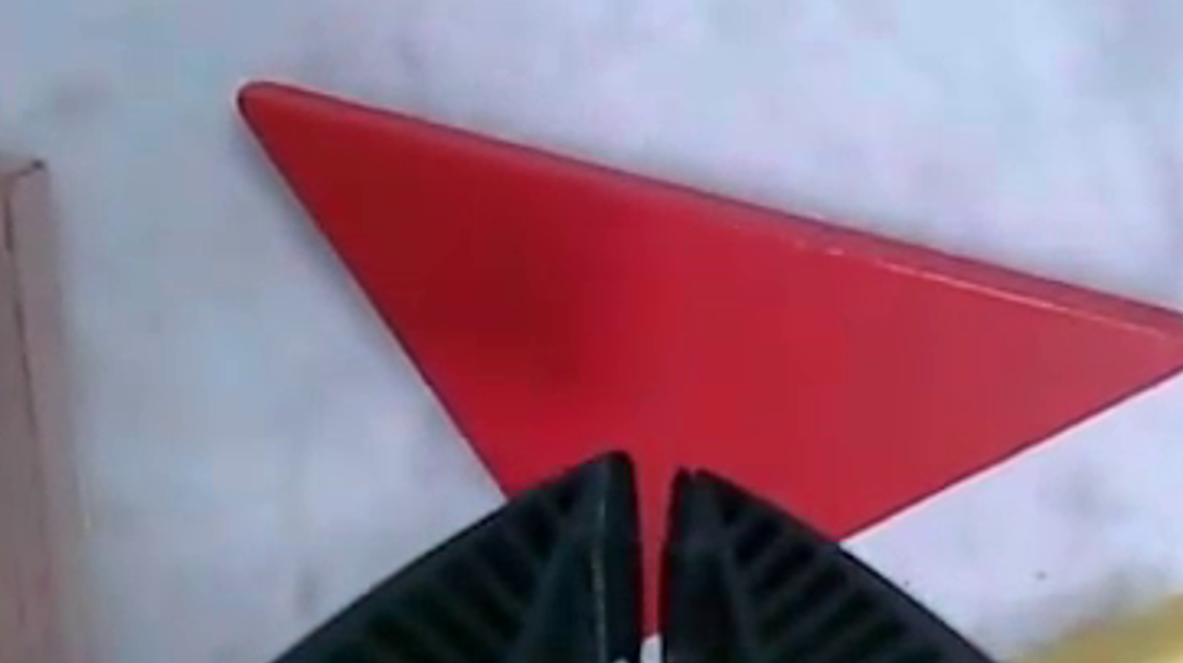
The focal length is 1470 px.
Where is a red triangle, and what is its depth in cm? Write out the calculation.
Pixel: (717, 311)
Edges: (647, 537), (731, 201)
Span in pixels = √((731 − 647)² + (537 − 201)²) = 346 px
True span ≈ 3.5 cm
Depth = focal length × true span ÷ span in pixels = 1470 × 3.5 ÷ 346 = 14.9 cm
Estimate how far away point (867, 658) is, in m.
0.10
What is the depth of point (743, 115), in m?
0.14
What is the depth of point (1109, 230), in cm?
14.2
